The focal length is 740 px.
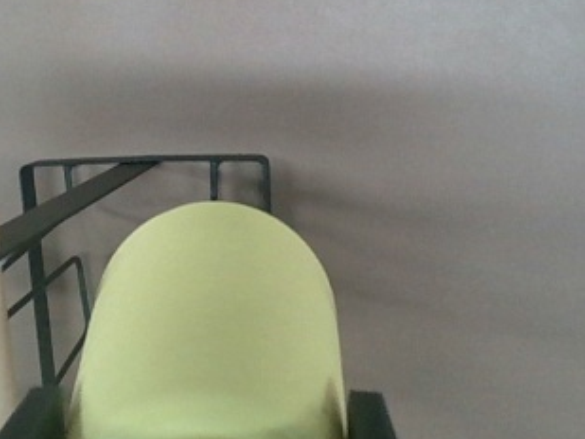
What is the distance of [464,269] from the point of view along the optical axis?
1.231ft

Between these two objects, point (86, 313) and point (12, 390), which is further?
point (86, 313)

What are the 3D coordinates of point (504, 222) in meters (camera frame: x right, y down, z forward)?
(0.104, 0.001, 0.367)

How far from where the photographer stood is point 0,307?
22.0 cm

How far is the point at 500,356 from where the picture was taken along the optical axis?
385mm

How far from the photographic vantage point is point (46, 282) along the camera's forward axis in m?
0.40

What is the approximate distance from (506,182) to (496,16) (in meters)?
0.08

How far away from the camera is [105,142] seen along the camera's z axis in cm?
37.8

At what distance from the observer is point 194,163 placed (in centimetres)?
37.5

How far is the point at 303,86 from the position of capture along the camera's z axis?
0.36 meters

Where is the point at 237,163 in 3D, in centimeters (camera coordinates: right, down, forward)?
(-2.8, -2.9, 37.3)

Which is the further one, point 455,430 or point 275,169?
point 455,430

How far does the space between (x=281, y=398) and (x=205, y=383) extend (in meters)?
0.01

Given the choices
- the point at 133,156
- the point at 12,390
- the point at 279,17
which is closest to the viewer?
the point at 12,390

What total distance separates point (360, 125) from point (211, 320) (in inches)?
8.76

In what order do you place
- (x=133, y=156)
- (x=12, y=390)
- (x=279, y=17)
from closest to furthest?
(x=12, y=390)
(x=279, y=17)
(x=133, y=156)

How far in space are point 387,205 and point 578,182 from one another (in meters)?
0.09

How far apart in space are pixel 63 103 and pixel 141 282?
0.752ft

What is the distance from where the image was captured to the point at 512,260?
371 millimetres

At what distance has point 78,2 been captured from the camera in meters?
0.36

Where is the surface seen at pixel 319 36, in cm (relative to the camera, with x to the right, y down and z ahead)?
(1.3, -9.0, 35.4)

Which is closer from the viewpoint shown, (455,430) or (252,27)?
(252,27)
